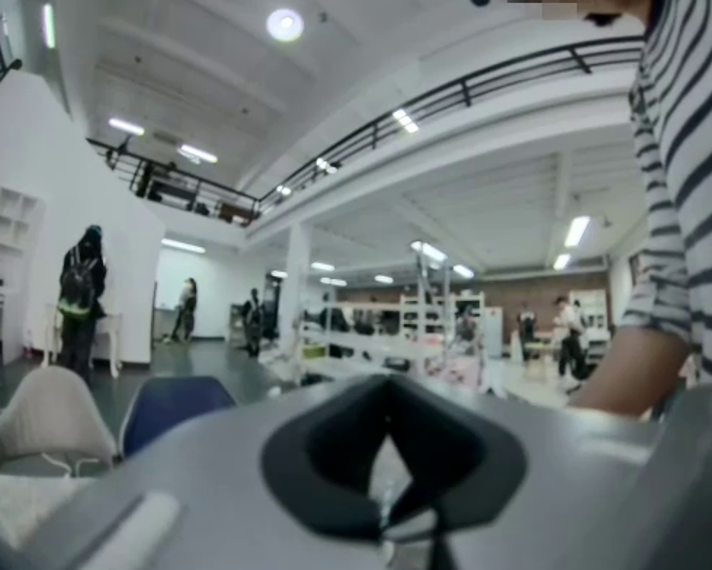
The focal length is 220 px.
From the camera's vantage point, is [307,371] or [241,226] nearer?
[307,371]

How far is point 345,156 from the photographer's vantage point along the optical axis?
3.00m

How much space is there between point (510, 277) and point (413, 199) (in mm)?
3942

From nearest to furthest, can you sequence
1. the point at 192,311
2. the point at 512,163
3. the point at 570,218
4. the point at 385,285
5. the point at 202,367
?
the point at 512,163 < the point at 570,218 < the point at 202,367 < the point at 192,311 < the point at 385,285

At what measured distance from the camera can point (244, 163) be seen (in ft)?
19.20

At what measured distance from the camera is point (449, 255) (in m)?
4.28

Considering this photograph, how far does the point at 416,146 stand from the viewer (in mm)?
1869

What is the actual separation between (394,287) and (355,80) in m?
4.95

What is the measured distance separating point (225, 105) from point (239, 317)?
525.5cm

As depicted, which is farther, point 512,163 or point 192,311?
point 192,311

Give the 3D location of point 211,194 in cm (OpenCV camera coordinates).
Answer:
(-346.3, -205.6, 451.2)

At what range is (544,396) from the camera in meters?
2.36

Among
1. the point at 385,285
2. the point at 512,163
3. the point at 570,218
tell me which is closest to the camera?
the point at 512,163

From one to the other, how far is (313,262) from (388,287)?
2.21 meters

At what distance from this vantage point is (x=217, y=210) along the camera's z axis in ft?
14.86

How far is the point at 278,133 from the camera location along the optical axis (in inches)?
179.00

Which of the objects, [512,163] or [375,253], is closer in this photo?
[512,163]

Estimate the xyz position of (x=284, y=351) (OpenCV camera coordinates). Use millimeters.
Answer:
(-1038, 954, 3090)

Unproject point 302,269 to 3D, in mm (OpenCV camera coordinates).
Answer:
(-800, -223, 3280)

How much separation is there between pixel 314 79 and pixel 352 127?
1.43 metres

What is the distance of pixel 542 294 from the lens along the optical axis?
4.37 m

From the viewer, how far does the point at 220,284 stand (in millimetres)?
5040

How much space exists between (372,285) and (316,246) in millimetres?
2064
